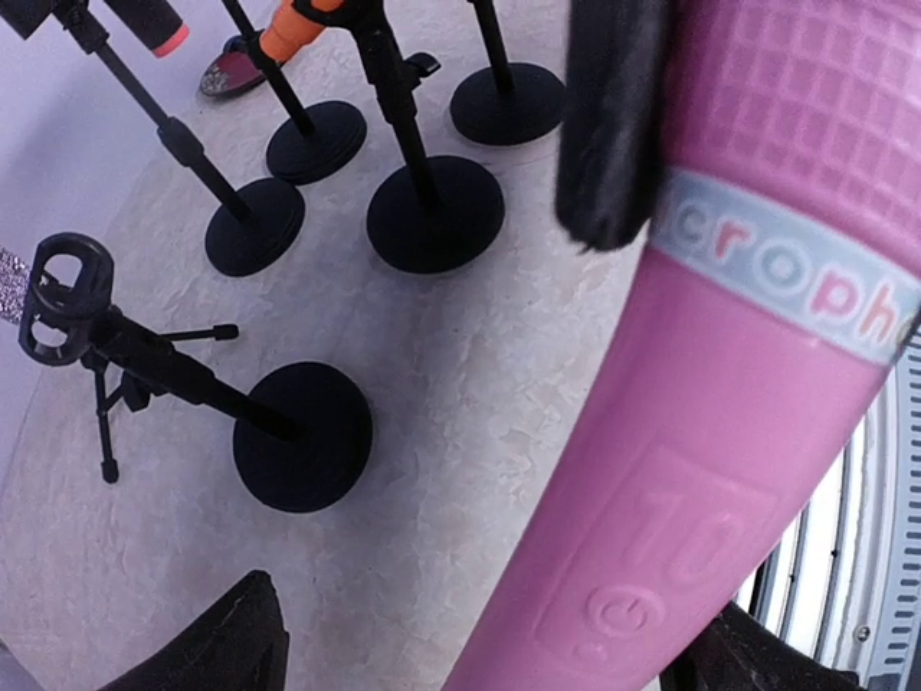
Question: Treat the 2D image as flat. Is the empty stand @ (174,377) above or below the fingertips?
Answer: above

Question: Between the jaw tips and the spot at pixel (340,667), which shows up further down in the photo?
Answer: the spot at pixel (340,667)

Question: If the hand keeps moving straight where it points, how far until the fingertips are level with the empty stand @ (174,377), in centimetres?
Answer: approximately 13.1 cm

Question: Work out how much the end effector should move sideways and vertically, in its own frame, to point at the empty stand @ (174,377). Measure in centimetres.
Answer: 14.1 cm to the left / 2.4 cm down

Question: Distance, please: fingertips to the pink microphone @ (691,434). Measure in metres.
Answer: approximately 0.068 m

